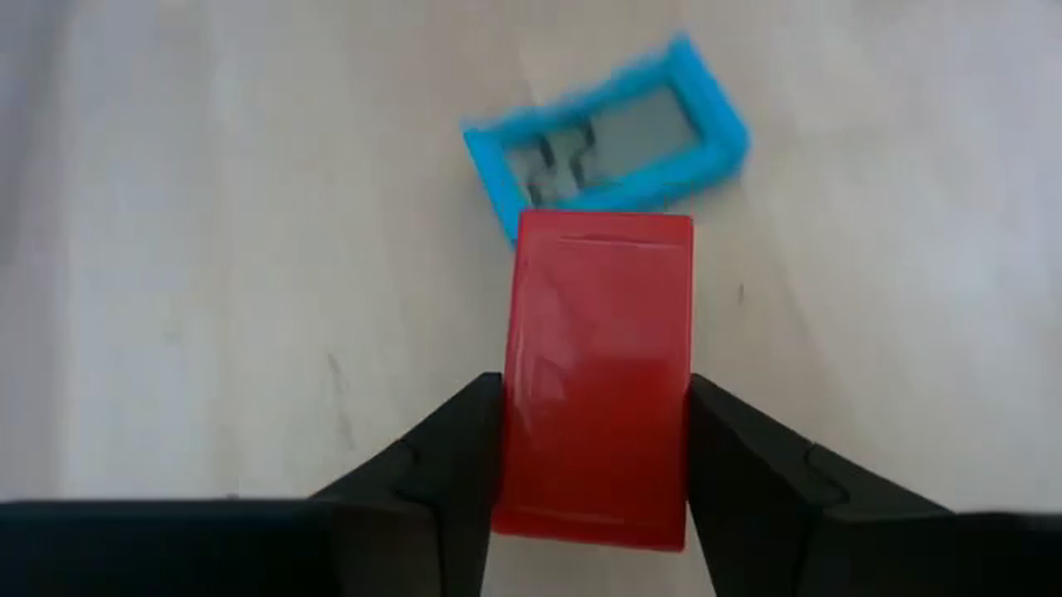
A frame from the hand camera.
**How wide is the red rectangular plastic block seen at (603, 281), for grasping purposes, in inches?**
1.3

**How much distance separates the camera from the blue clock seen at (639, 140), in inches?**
5.1

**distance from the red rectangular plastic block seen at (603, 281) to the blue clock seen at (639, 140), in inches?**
1.9

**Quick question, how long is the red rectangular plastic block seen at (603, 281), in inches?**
2.4

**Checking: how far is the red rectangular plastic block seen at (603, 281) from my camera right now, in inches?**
4.0

